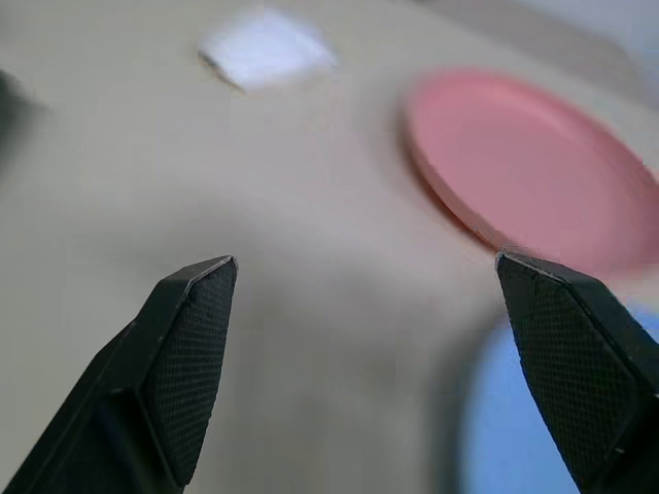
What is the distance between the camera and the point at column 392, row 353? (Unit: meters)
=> ~0.179 m
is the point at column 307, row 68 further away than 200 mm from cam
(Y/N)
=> Y
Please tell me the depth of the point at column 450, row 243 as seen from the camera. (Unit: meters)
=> ~0.235 m
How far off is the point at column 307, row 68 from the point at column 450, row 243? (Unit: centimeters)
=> ~17.6 cm
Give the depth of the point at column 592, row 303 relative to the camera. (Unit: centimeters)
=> ~6.9 cm
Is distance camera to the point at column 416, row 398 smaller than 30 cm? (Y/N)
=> Y
